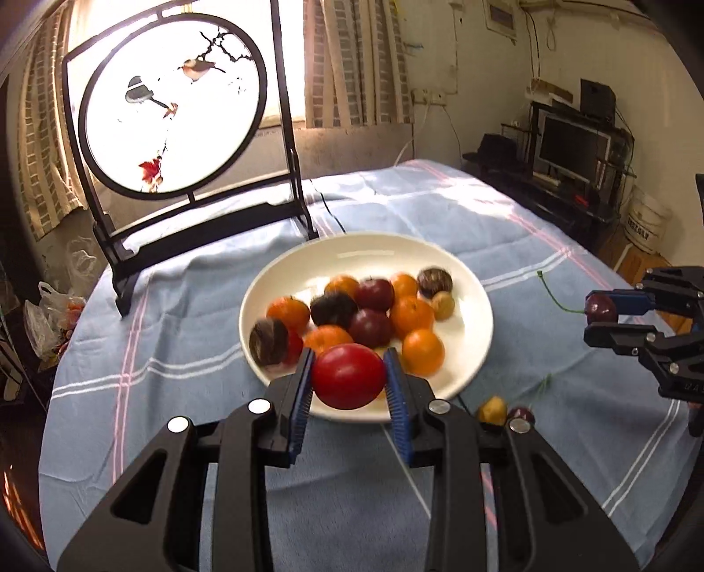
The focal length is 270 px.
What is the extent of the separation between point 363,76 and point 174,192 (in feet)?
2.648

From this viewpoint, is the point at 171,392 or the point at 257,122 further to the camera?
the point at 257,122

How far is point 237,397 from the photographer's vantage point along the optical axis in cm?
21.8

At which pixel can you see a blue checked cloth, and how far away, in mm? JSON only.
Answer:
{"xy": [176, 352], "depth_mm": 261}

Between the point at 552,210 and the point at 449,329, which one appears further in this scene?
the point at 552,210

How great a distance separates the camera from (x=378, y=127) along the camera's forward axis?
1022mm

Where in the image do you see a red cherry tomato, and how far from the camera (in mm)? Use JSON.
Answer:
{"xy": [349, 382], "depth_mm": 100}

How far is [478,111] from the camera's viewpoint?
3.511 ft

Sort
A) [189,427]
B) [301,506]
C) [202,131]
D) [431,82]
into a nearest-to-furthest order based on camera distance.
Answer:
[189,427]
[301,506]
[202,131]
[431,82]

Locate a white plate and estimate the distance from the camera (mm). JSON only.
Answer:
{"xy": [473, 317], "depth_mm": 256}

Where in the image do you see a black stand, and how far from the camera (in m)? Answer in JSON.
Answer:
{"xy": [172, 106], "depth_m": 0.256}

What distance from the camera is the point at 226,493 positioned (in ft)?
0.143

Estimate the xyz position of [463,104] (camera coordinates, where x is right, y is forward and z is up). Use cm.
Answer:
(58.4, 104.1, 93.6)

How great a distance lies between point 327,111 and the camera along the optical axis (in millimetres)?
820

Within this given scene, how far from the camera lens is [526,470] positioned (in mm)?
46

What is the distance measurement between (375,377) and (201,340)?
253 millimetres

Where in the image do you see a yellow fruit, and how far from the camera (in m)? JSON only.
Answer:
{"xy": [493, 410], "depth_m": 0.174}

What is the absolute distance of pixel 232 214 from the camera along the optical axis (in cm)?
40.0

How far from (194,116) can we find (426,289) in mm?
396

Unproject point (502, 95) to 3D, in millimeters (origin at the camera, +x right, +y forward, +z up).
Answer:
(847, 1014, 1060)

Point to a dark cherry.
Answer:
(522, 414)

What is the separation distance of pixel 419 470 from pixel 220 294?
0.317 meters

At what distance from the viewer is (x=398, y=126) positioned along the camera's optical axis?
103.5 cm
